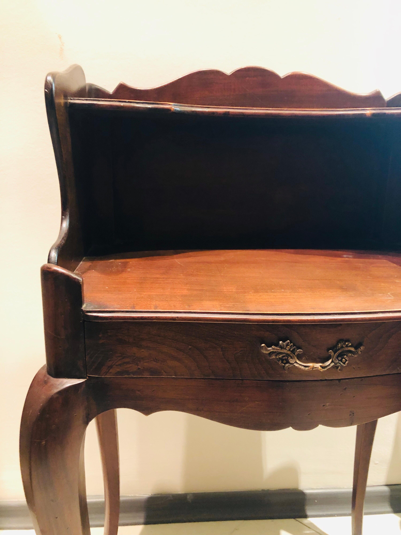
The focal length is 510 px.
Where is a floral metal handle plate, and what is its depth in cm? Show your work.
Location: (292, 353)
Opposite edges: (260, 349), (359, 353)
Size in pixels = sqrt((359 - 260)**2 + (353 - 349)**2) = 99 px
Actual size ~ 11.3 cm
Depth = focal length * actual size / size in pixels = 510 * 11.3 / 99 = 58.2 cm
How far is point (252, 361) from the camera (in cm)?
59.1
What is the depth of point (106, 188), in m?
0.816
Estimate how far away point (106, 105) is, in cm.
62.9
